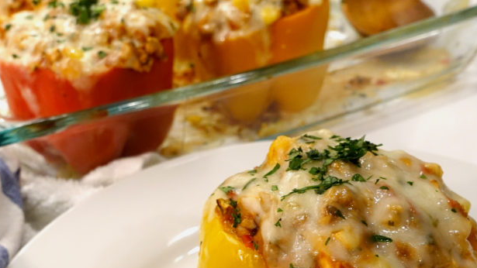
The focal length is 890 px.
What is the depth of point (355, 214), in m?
0.28
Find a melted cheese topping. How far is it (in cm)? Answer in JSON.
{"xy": [351, 218], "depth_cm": 27.4}
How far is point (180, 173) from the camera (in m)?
0.38
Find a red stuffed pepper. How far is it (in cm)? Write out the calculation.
Location: (88, 71)
Endpoints: (36, 5), (154, 149)
Apparent size = sqrt((154 - 36)^2 + (149 - 5)^2) = 186 px
Real size: about 8.5 cm
Distance = focal length * real size / apparent size = 890 * 8.5 / 186 = 40.7 cm
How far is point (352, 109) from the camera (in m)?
0.46
